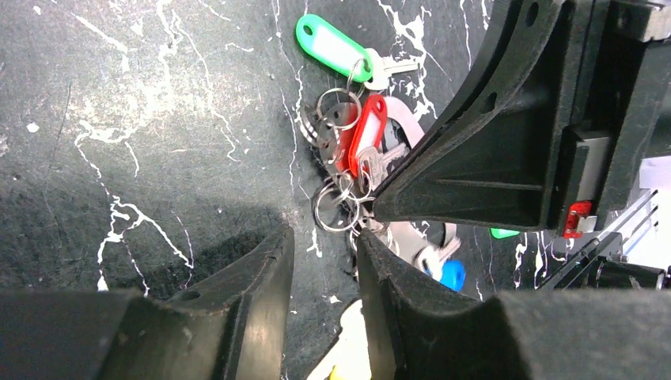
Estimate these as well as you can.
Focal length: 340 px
Question: I'd like the distance from the camera to the red tag at <371, 124>. Report lengths in mm. Number only.
Answer: 180

Question: How far from the camera would you say the green-tagged key at <324, 43> is? Report lengths in mm. Number only.
Answer: 174

Question: how long is the thing, the green-tagged key at <324, 43>
Report lengths in mm. Number only.
Answer: 50

